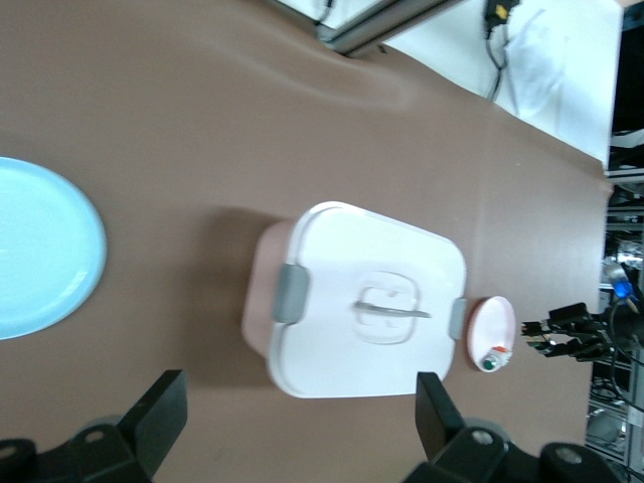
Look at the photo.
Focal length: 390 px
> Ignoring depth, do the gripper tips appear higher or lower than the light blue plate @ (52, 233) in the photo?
lower
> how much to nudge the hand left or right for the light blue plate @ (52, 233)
left by 291 mm
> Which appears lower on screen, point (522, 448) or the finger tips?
point (522, 448)
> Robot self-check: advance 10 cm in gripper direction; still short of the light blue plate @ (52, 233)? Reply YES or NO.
YES
